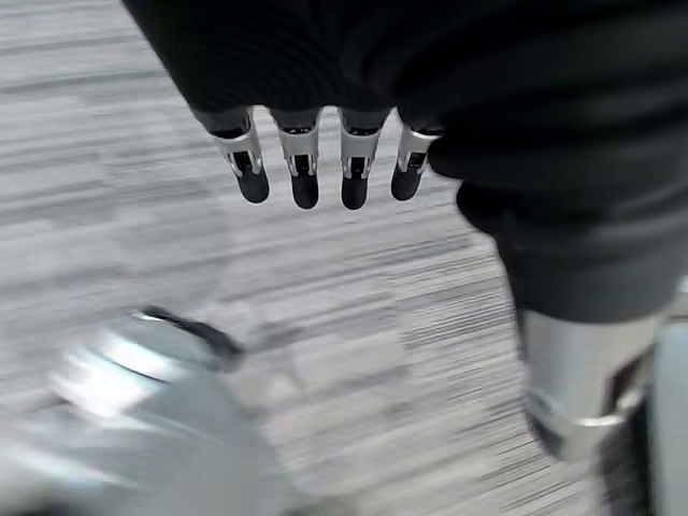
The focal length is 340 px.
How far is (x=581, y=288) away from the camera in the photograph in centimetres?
5.3

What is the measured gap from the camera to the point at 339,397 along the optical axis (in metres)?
0.581

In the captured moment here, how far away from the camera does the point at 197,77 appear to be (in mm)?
66

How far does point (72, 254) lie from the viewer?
512 millimetres

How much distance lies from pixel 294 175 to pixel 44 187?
21.70 inches

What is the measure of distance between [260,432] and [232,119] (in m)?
0.549

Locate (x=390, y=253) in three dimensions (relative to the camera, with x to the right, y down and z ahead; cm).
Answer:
(7.1, -4.3, 61.0)

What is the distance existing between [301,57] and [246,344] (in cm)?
54.0

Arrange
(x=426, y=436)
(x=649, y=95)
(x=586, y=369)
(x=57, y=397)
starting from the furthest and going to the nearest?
(x=426, y=436), (x=57, y=397), (x=586, y=369), (x=649, y=95)

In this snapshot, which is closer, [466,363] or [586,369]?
[586,369]

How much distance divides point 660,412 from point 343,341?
2.217 ft

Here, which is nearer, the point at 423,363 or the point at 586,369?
the point at 586,369

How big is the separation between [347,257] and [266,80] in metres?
0.530

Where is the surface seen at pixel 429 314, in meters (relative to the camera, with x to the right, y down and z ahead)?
(0.144, 0.069, 0.619)

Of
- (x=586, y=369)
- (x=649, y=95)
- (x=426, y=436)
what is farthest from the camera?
(x=426, y=436)

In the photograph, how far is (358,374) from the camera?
589 mm

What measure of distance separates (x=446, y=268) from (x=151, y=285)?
502 millimetres

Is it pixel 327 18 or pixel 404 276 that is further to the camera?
pixel 404 276

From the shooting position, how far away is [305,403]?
0.567m

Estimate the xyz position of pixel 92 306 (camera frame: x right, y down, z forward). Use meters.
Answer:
(-0.391, 0.046, 0.511)

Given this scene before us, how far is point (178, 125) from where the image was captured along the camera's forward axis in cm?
54.6

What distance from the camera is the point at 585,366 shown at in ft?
0.202

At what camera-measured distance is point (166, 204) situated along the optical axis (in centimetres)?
53.8
